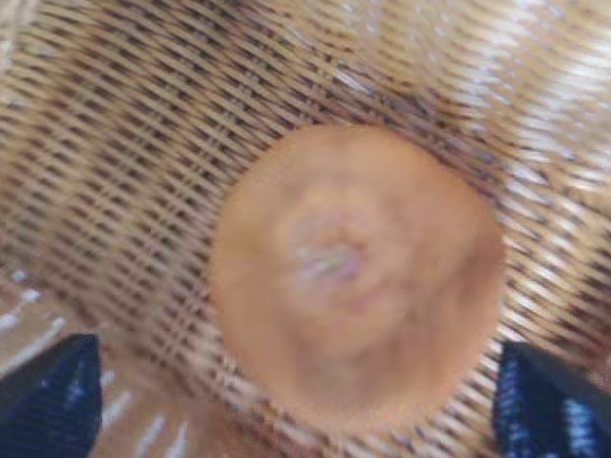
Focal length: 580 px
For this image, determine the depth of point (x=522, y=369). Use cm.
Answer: Estimated at 11.0 centimeters.
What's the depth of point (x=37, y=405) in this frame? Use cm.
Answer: 9.3 centimeters.
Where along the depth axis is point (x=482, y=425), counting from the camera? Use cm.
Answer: It's roughly 19.2 centimeters from the lens.
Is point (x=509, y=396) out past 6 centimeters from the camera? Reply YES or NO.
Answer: YES
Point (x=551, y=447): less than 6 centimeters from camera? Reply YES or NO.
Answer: NO
